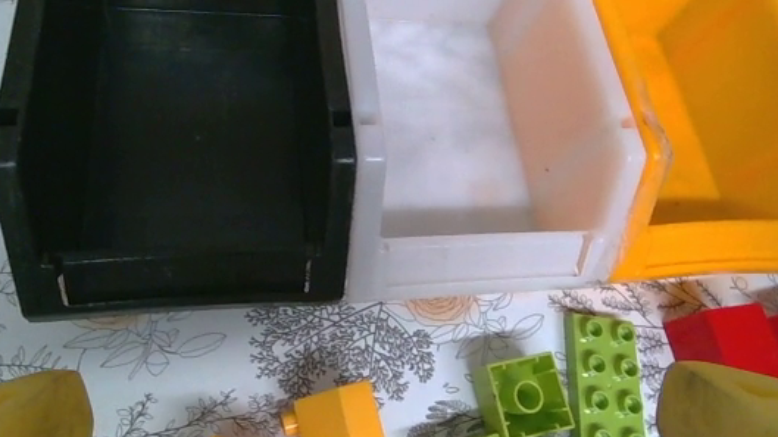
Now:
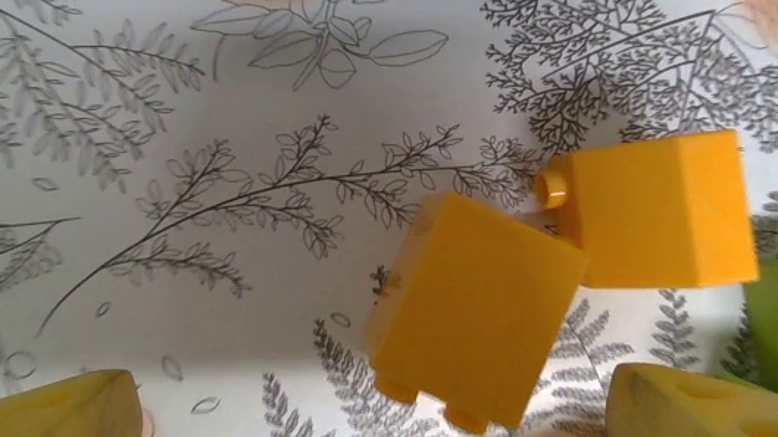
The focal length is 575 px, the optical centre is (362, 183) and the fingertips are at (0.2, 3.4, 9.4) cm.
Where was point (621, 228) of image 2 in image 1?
out of view
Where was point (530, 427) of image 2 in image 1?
out of view
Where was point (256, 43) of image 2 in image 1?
[105, 352]
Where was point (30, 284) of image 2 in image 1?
out of view
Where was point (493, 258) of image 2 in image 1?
out of view
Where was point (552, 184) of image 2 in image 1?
[286, 421]
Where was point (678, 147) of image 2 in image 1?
[339, 393]
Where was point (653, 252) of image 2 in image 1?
out of view
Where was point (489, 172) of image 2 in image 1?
[254, 417]
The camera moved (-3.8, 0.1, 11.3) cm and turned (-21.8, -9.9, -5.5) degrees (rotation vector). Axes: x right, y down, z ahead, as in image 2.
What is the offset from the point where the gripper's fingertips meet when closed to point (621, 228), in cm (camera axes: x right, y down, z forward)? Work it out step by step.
Same point in image 1: out of view, so can't triangulate
Estimated depth ≈ 12.5 cm
Right of the camera = (x - centre x) * depth / focal length = (621 - 362) * 12.5 / 575 = 5.6 cm
Down from the camera = (y - centre y) * depth / focal length = (228 - 183) * 12.5 / 575 = 1.0 cm
From the fingertips = (right, down, depth) - fingertips = (5.6, 1.0, 12.5) - (0.2, 3.4, 9.4) = (5.4, -2.4, 3.1) cm
Between the fingers? no
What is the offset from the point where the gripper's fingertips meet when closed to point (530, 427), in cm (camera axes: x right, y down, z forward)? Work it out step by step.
Same point in image 1: out of view, so can't triangulate
Estimated depth ≈ 14.3 cm
Right of the camera = (x - centre x) * depth / focal length = (530 - 362) * 14.3 / 575 = 4.2 cm
Down from the camera = (y - centre y) * depth / focal length = (427 - 183) * 14.3 / 575 = 6.1 cm
From the fingertips = (right, down, depth) - fingertips = (4.2, 6.1, 14.3) - (0.2, 3.4, 9.4) = (4.0, 2.7, 4.9) cm
Between the fingers? no
